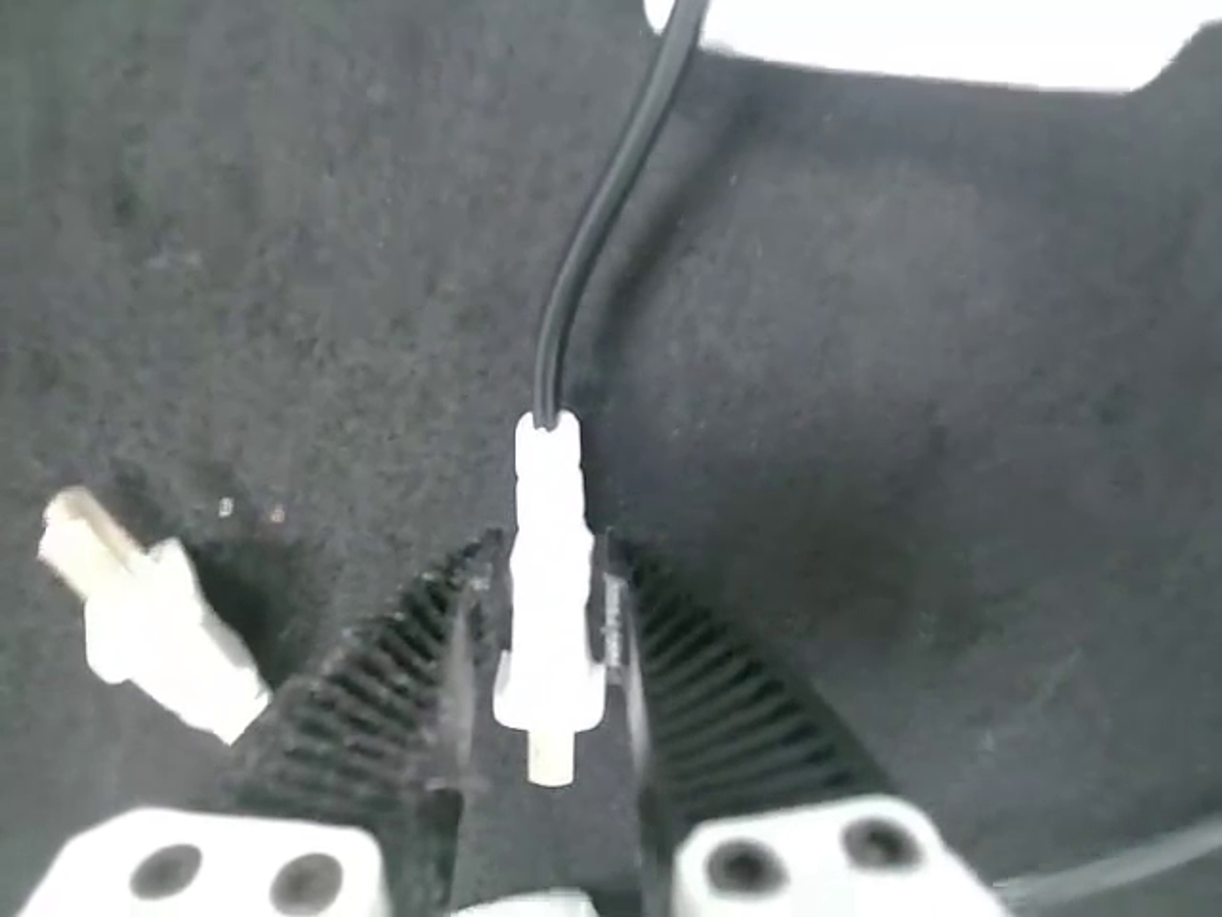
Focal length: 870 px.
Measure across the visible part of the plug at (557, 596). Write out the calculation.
Actual size ~ 5.4 cm
Endpoints: (542, 786), (573, 414)
Size in pixels = sqrt((573 - 542)**2 + (786 - 414)**2) = 373 px
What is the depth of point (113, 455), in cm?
12.2
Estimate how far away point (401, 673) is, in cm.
9.7
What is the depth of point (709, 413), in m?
0.117
